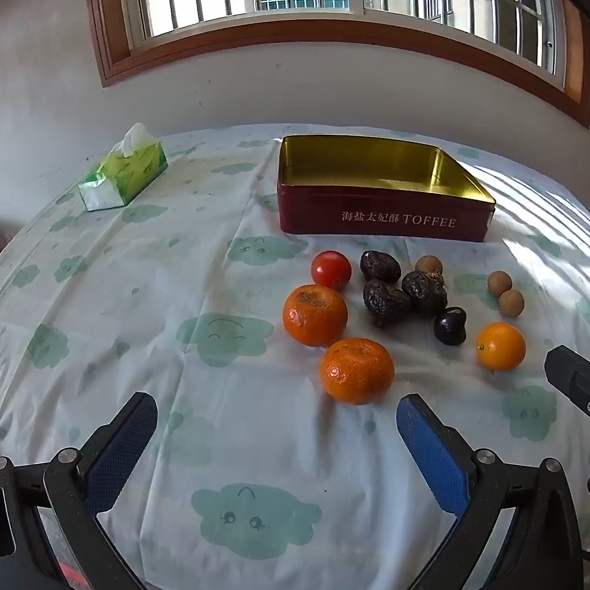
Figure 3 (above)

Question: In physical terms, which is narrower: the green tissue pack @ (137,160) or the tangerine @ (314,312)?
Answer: The tangerine.

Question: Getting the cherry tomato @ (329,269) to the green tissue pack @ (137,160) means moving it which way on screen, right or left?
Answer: Left.

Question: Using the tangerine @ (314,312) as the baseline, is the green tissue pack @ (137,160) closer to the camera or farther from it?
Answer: Farther.

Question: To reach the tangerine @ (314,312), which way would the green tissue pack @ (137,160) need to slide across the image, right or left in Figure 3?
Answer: Right.

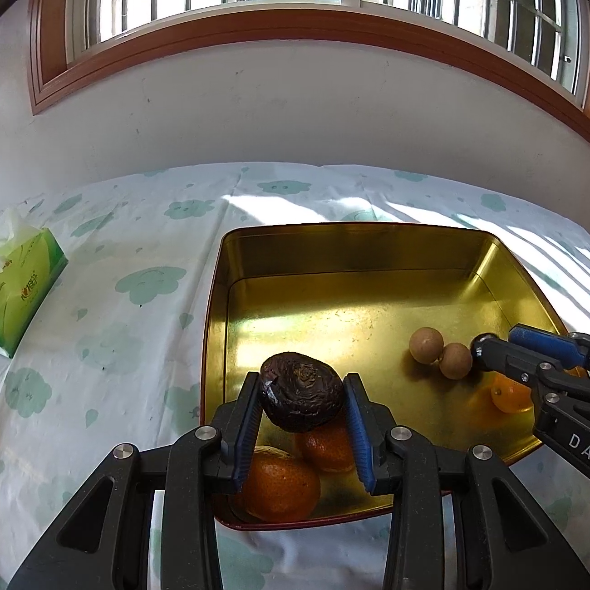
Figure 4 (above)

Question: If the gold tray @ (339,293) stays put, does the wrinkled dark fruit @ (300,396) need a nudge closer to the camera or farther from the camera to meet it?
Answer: Farther.

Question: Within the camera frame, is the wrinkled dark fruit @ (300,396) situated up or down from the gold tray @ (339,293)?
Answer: Down.

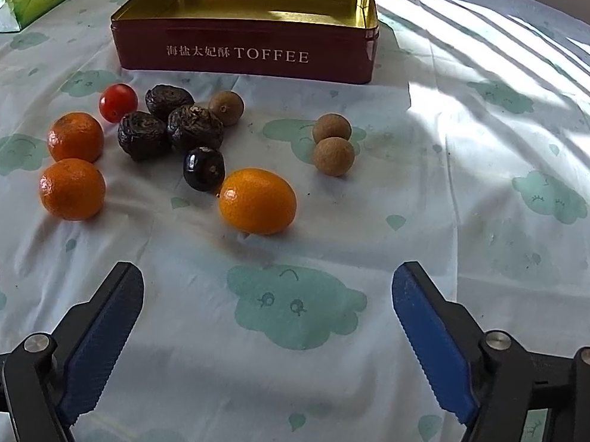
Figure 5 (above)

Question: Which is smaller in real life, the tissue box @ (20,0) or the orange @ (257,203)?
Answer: The orange.

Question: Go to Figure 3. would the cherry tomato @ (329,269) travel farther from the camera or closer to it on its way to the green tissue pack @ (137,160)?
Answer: Farther.

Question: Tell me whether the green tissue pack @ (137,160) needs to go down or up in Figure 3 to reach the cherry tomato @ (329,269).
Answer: Down.

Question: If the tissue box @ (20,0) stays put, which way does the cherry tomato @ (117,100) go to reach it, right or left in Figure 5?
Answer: Left.

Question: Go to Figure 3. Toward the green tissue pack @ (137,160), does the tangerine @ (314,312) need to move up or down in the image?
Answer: Up.

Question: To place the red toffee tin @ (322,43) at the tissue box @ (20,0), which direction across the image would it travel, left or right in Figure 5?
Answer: Left.

